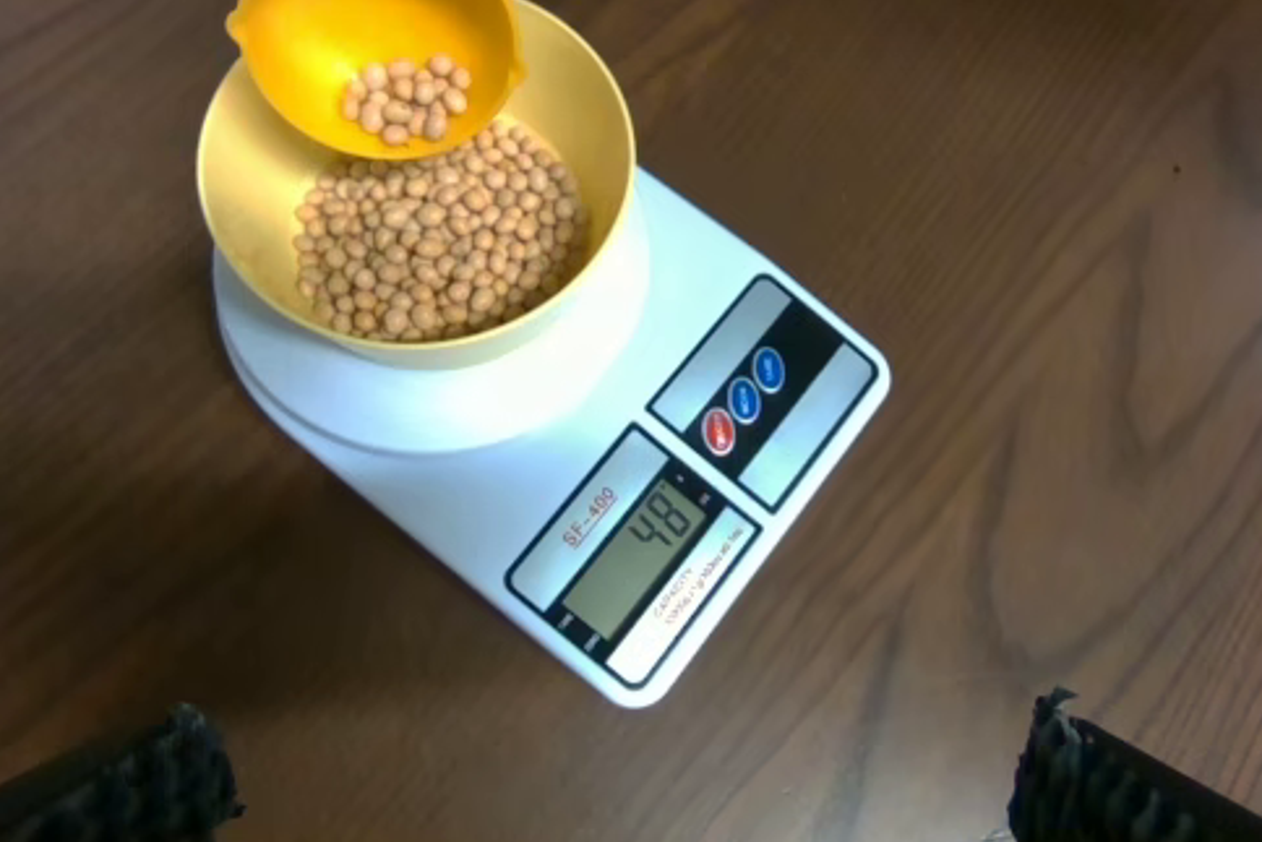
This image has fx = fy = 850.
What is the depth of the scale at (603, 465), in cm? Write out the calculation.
Physical size: about 15.0 cm
Opposite edges: (400, 525), (671, 190)
Apparent size = sqrt((671 - 400)^2 + (525 - 190)^2) = 431 px
Distance from the camera = focal length * physical size / apparent size = 850 * 15.0 / 431 = 29.6 cm
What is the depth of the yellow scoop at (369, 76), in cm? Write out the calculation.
Physical size: about 7.4 cm
Opposite edges: (254, 76), (522, 76)
Apparent size = 522 - 254 = 268 px
Distance from the camera = focal length * physical size / apparent size = 850 * 7.4 / 268 = 23.5 cm
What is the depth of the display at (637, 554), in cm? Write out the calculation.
Physical size: about 5.1 cm
Opposite edges: (585, 620), (685, 496)
Apparent size = sqrt((685 - 585)^2 + (620 - 496)^2) = 159 px
Distance from the camera = focal length * physical size / apparent size = 850 * 5.1 / 159 = 27.3 cm
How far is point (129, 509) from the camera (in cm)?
28.4
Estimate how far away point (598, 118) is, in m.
0.252
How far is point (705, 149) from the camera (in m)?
0.338
